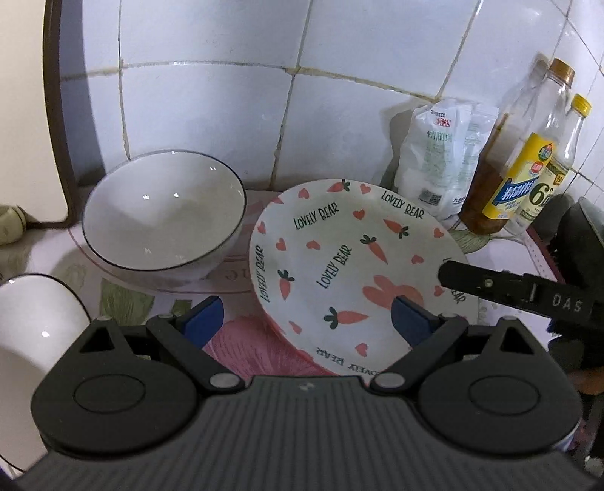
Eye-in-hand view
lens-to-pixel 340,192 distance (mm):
284
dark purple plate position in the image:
Not found
